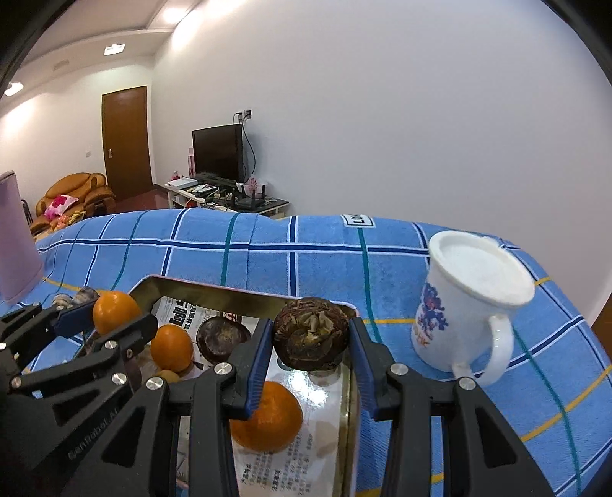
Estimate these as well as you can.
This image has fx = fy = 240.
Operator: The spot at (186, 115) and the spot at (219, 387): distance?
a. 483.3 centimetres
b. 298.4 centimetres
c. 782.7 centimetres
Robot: b. 298.4 centimetres
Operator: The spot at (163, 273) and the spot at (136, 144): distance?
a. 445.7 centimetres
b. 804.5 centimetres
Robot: a. 445.7 centimetres
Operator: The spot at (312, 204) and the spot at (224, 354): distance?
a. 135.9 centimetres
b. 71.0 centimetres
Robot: a. 135.9 centimetres
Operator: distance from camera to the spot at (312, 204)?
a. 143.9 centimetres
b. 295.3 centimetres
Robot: a. 143.9 centimetres
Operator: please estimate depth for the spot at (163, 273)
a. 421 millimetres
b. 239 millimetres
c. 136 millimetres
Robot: b. 239 millimetres
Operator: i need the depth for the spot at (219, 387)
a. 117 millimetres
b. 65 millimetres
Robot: b. 65 millimetres
